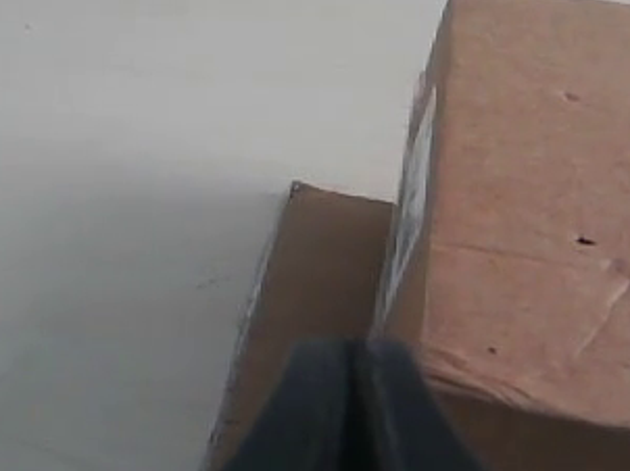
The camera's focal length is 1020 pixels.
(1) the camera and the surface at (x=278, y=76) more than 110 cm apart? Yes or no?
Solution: no
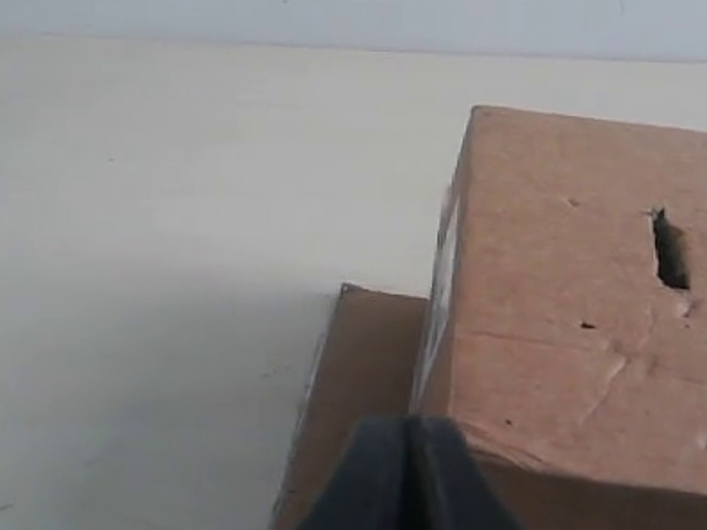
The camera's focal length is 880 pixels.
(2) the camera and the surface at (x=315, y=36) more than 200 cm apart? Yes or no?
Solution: no
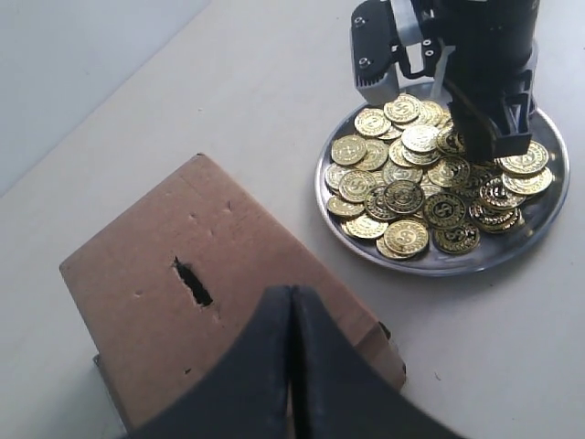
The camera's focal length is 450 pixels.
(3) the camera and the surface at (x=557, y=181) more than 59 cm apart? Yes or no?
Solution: no
